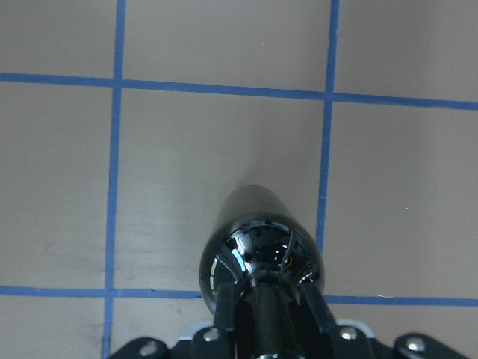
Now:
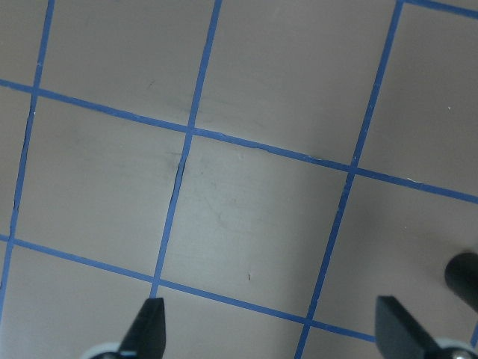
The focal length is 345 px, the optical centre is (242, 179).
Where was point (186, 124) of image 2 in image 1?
[102, 287]
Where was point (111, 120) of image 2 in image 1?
[3, 300]
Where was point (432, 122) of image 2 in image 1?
[390, 227]
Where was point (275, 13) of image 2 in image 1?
[187, 137]
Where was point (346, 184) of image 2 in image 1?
hidden
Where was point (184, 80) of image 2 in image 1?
[89, 234]
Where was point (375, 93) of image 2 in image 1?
[321, 207]
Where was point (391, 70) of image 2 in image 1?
[334, 179]
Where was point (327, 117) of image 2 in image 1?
hidden
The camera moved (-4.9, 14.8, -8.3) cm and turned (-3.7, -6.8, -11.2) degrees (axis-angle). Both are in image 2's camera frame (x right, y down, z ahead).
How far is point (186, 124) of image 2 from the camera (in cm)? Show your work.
In image 1: (102, 287)
Lens distortion: small
Corrected for the turn = (102, 287) rotated by (3.7, 6.8, 11.2) degrees = (134, 236)
Shift in y = 236 - 124 = 112 px
Pixels from centre = 236 - 179 = 57 px
Depth = (focal length × move down - pixels from centre × move ahead) / shift = (345 × 14.8 - 57 × (-8.3)) / 112 = (5106 - (-473.1)) / 112 = 5579.1 / 112 = 49.8 cm
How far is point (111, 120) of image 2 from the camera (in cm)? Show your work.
In image 1: (3, 300)
Lens distortion: small
Corrected for the turn = (3, 300) rotated by (3.7, 6.8, 11.2) degrees = (47, 228)
Shift in y = 228 - 120 = 108 px
Pixels from centre = 228 - 179 = 49 px
Depth = (focal length × move down - pixels from centre × move ahead) / shift = (345 × 14.8 - 49 × (-8.3)) / 108 = (5106 - (-406.7)) / 108 = 5512.7 / 108 = 51.0 cm
